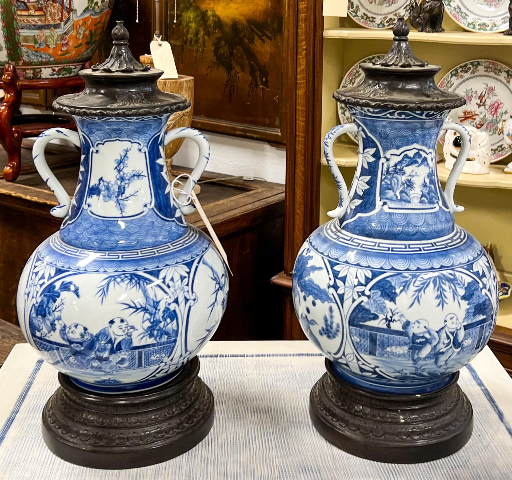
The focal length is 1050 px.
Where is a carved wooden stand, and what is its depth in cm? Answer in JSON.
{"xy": [128, 421], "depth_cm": 143.3}
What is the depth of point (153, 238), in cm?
138.6
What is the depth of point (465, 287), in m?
1.354
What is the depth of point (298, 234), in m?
2.155
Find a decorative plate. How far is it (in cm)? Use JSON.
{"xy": [353, 81], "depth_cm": 219.8}
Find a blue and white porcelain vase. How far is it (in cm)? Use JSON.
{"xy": [395, 242], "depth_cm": 137.5}
